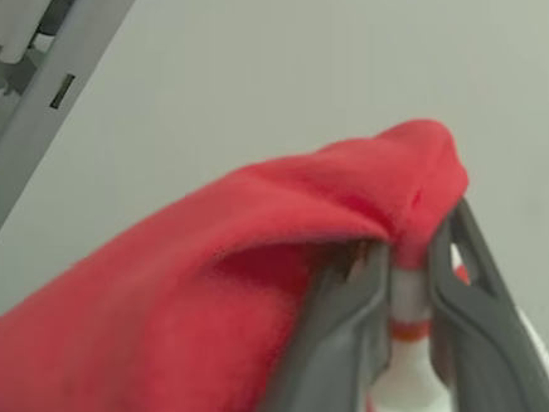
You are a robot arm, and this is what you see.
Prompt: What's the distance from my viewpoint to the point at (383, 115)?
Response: 651 millimeters

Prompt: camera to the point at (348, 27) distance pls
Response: 578 millimeters

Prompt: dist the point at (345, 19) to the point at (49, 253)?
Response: 370 millimeters

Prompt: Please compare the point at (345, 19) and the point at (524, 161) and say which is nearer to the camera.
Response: the point at (345, 19)

